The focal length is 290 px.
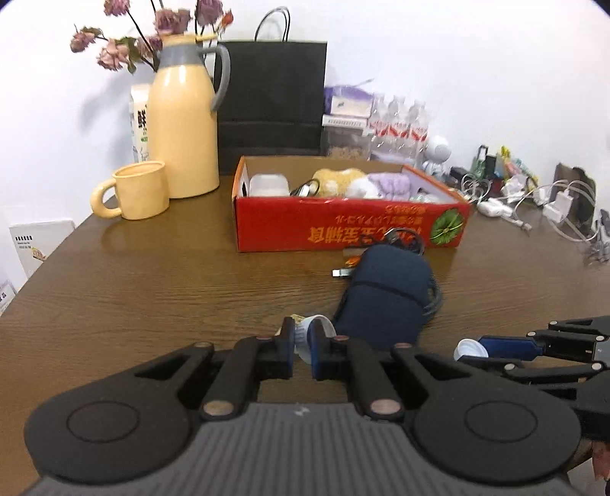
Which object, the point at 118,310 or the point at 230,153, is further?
the point at 230,153

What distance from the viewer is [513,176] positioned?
672 mm

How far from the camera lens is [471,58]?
1.984 feet

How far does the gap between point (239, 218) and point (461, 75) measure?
81.4 cm

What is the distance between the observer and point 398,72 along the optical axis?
0.633m

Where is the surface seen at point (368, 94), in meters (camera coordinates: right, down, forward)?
(0.143, -0.357, 0.548)

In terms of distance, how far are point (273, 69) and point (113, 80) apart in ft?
1.524

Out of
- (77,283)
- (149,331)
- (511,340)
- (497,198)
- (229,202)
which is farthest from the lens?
(497,198)

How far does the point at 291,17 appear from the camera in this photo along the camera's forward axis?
21.05 inches

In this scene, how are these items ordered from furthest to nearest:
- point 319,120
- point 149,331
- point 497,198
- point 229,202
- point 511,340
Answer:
point 497,198 > point 319,120 > point 229,202 > point 149,331 > point 511,340

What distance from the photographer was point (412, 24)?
554 mm

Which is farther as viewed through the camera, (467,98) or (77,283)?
(467,98)

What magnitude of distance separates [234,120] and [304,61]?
0.677ft

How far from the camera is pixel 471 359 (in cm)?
15.8

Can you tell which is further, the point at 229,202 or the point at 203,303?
the point at 229,202

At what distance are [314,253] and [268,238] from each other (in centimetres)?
5.9

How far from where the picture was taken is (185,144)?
438mm

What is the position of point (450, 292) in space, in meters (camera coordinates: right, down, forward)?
(0.169, 0.042, 0.296)

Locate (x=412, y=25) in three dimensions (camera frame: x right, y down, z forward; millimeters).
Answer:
(303, -639, 555)

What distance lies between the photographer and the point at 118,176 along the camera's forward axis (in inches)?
14.46

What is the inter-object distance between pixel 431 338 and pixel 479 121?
83.1cm

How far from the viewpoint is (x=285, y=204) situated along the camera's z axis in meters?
0.311

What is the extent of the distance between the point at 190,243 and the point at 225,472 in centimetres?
34.4
